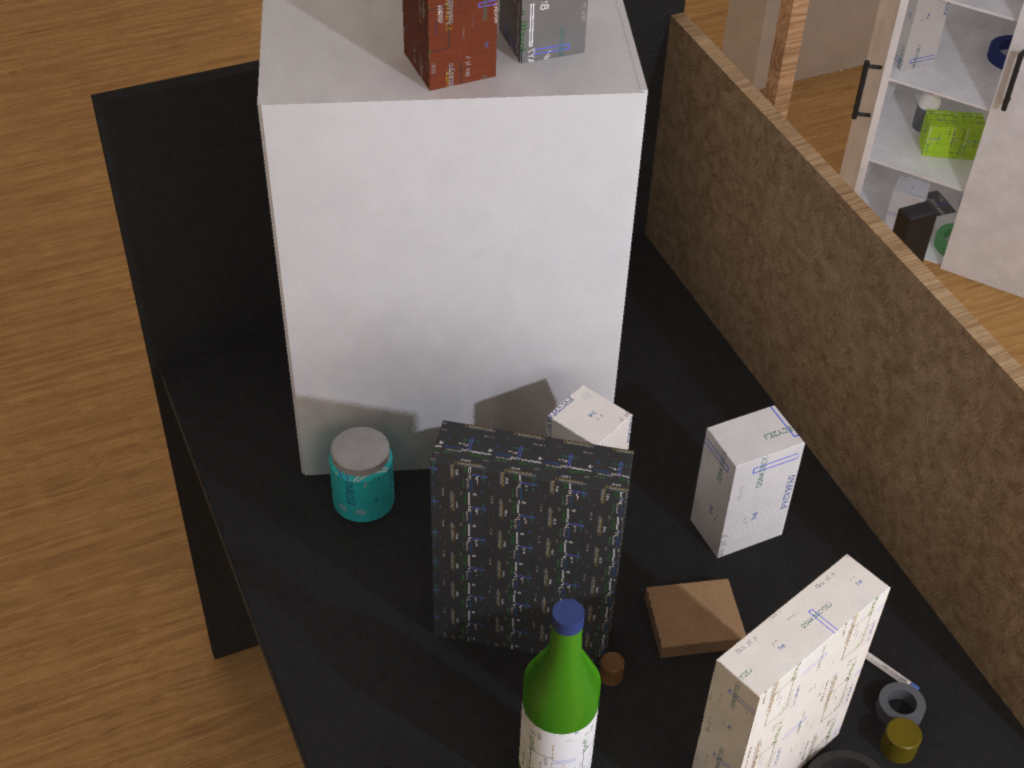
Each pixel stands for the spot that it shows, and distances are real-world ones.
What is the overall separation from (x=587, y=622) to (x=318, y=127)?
23.96 inches

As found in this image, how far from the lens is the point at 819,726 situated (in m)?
1.511

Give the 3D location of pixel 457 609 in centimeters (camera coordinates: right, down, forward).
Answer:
(-6.1, 25.4, 162.0)

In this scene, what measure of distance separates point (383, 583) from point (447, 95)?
1.964 ft

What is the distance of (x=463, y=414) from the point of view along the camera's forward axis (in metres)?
1.778

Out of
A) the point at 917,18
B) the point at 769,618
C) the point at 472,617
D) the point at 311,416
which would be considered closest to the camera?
the point at 769,618

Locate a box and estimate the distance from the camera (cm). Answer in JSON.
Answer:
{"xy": [694, 617], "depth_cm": 166.6}

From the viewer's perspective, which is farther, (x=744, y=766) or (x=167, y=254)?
(x=167, y=254)

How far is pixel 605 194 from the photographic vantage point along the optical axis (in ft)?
5.091

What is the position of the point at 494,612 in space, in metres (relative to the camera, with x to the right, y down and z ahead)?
(-0.020, 0.256, 1.610)

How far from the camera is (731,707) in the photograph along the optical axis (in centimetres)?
135.2

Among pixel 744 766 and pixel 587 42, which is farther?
pixel 587 42

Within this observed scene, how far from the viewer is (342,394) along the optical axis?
1.733 m

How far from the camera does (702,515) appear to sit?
69.24 inches

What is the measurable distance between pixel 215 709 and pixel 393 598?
2.753ft

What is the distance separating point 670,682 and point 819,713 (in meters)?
0.202

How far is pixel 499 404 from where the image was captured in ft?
5.812

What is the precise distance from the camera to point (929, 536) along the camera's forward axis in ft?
5.489
